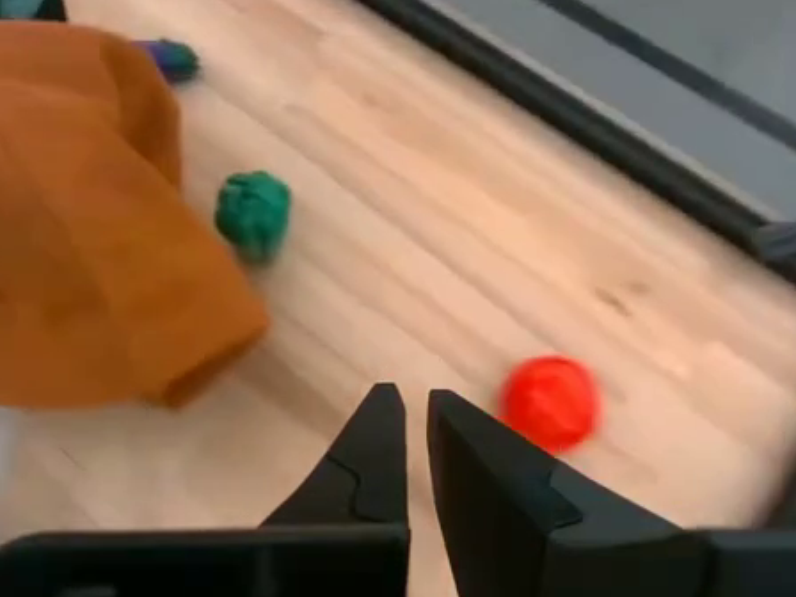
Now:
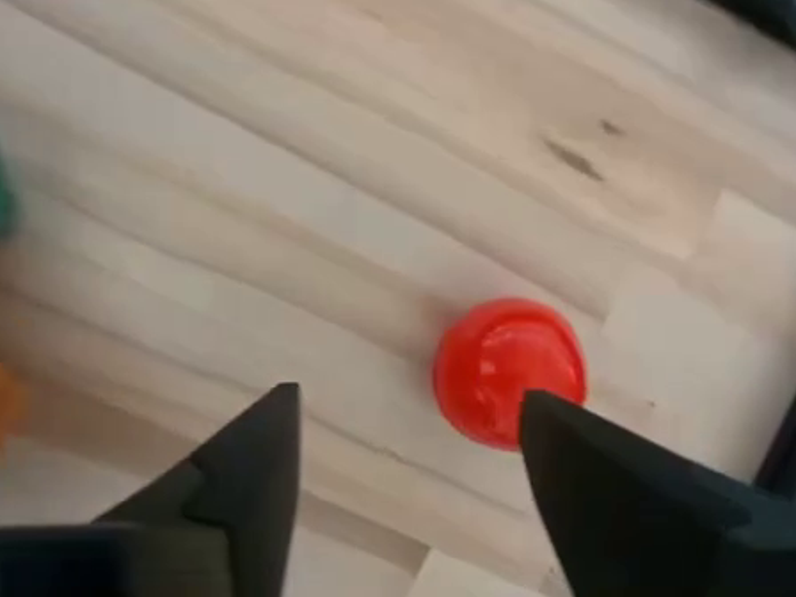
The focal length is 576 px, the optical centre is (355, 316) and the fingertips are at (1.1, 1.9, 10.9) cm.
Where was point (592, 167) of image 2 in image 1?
[624, 308]
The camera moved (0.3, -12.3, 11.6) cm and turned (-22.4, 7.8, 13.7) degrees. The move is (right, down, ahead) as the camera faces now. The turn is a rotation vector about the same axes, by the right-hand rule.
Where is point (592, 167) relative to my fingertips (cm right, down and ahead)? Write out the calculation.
Same point in image 1: (624, 308)
Lens distortion: small
With the camera's turn undone = (624, 308) rotated by (22.4, -7.8, -13.7) degrees = (519, 18)
Parallax in y = 18 - 167 = -149 px
Pixels from centre = 18 - 316 = -298 px
Depth = (focal length · move down - pixels from centre · move ahead) / parallax = (576 · (-12.3) - (-298) · 11.6) / (-149) = (-7084.8 - (-3456.8)) / (-149) = -3628 / (-149) = 24.3 cm
Right of the camera = (x - centre x) · depth / focal length = (592 - 355) · 24.3 / 576 = 10.0 cm
Down from the camera = (y - centre y) · depth / focal length = (167 - 316) · 24.3 / 576 = -6.3 cm
From the fingertips = (right, down, depth) - fingertips = (10.0, -6.3, 24.3) - (1.1, 1.9, 10.9) = (8.9, -8.2, 13.4) cm
Would closing now pinch that exact spot? no
